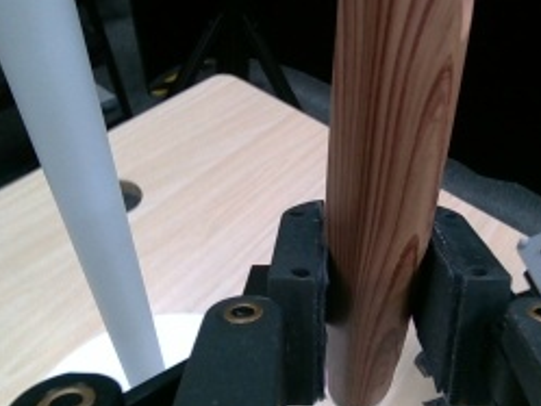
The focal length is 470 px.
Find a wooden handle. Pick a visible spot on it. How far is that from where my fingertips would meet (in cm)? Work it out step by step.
Where the fingertips would meet: pixel (381, 251), depth ≈ 11.2 cm
Wooden handle: pixel (405, 20), depth ≈ 6.7 cm
Ahead = object depth − fingertip depth = 6.7 − 11.2 = -4.5 cm
Right of the fingertips ≈ 0.0 cm
Down from the fingertips ≈ -3.4 cm
Distance = √(ahead² + right² + down²) = √((-4.5)² + 0.0² + (-3.4)²) = 5.6 cm
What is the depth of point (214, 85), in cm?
61.7
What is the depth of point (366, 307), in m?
0.095
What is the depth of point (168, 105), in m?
0.578
